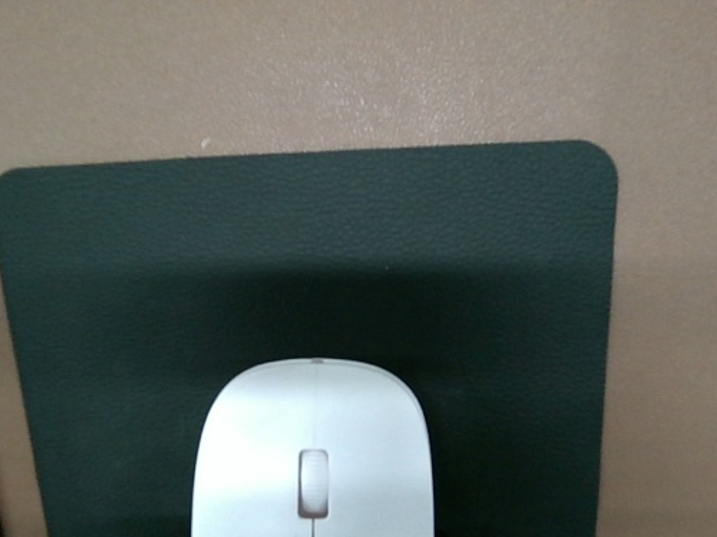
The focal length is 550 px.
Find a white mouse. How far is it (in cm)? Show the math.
Pixel: (312, 513)
Endpoints: (193, 521), (432, 521)
Size in pixels = 432 - 193 = 239 px
Physical size ≈ 5.5 cm
Depth = focal length × physical size / size in pixels = 550 × 5.5 / 239 = 12.7 cm
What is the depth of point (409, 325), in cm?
14.6
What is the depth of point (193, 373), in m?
0.15
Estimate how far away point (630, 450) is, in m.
0.15
